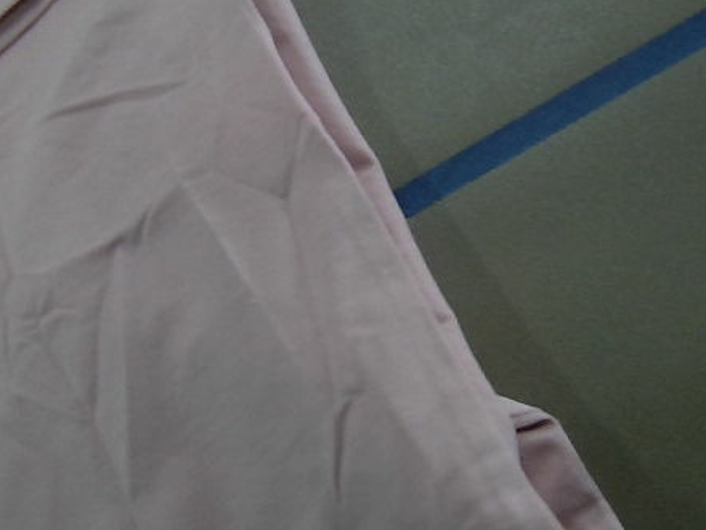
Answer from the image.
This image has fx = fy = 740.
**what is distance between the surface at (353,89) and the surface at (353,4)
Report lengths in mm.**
Roughly 30 mm

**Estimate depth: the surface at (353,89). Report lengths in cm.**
Roughly 23.5 cm

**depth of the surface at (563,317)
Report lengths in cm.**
Roughly 20.2 cm

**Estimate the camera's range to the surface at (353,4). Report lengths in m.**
Roughly 0.242 m

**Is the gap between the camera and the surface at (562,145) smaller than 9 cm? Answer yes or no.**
No

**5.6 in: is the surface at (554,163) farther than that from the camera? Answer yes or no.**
Yes

